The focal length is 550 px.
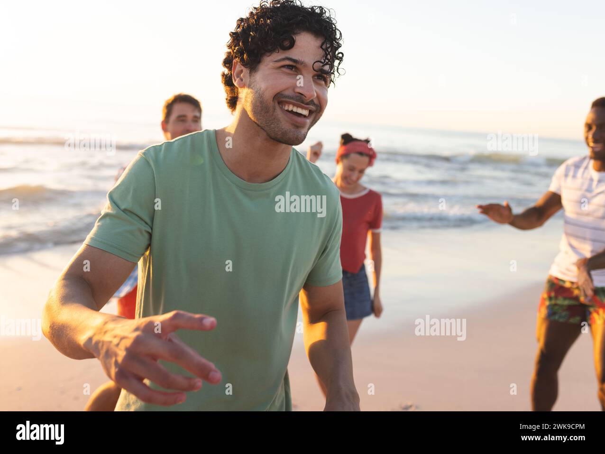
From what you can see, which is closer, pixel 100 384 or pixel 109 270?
pixel 109 270

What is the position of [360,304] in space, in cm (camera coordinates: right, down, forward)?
(50, 66, 468)

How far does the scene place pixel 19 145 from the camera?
1812 cm

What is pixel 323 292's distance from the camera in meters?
2.13

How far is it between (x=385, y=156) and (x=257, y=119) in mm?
23970

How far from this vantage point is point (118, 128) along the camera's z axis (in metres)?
25.7

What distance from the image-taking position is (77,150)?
1785cm

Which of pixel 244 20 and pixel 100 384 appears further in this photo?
pixel 100 384

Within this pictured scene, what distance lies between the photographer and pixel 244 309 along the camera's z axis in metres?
1.87

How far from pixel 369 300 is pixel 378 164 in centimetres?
1844

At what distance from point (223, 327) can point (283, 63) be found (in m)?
0.98

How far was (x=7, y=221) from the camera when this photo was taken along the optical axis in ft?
32.4

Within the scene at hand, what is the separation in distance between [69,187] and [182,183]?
12683 mm

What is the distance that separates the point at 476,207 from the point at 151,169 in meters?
2.58

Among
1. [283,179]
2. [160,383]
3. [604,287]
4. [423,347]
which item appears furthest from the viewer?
[423,347]

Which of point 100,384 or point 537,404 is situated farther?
point 100,384

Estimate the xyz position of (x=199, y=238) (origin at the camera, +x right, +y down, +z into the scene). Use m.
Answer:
(-0.34, 0.04, 1.82)

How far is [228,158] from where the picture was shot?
1.93m

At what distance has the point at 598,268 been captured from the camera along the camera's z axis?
3.77 meters

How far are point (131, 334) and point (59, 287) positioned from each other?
52 centimetres

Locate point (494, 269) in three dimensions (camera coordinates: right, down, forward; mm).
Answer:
(3094, 679, 8792)

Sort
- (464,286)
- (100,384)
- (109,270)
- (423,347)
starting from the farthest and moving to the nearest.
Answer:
(464,286)
(423,347)
(100,384)
(109,270)

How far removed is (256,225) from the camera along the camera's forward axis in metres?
1.88
